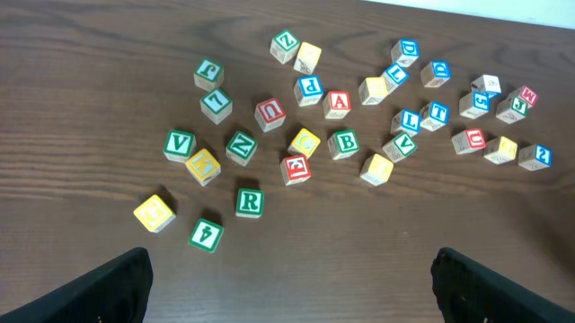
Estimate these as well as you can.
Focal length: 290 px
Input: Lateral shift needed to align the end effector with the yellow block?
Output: 14.7 cm left.
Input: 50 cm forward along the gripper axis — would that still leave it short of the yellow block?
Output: No.
